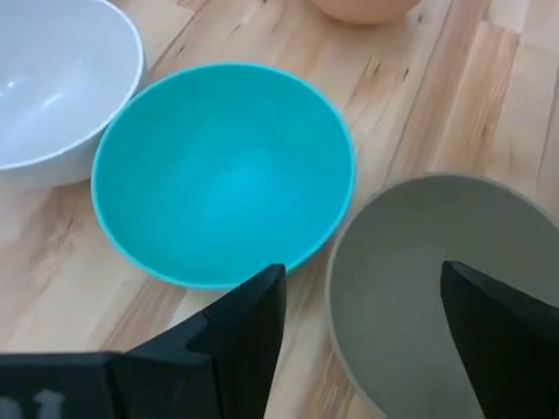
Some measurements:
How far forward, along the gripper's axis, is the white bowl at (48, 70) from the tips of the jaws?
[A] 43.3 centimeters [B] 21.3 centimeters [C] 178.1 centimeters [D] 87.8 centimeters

[B] 21.3 centimeters

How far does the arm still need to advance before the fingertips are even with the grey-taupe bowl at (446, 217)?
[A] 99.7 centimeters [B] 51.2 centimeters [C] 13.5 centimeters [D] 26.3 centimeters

[C] 13.5 centimeters

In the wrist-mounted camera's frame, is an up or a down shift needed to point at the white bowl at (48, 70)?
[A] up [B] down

[A] up

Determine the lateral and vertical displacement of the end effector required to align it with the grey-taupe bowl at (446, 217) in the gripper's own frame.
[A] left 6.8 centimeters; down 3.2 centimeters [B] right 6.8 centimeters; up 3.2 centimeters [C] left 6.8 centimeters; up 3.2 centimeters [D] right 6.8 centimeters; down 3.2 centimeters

[D] right 6.8 centimeters; down 3.2 centimeters

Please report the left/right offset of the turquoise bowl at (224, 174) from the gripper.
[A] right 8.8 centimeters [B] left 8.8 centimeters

[B] left 8.8 centimeters

